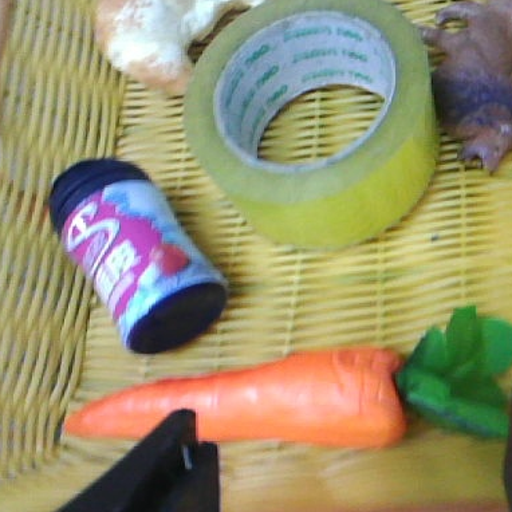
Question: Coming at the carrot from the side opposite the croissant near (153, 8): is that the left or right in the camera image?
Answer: Right.

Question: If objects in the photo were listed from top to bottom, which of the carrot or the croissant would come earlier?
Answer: The croissant.

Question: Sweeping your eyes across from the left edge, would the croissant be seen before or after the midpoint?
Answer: Before.

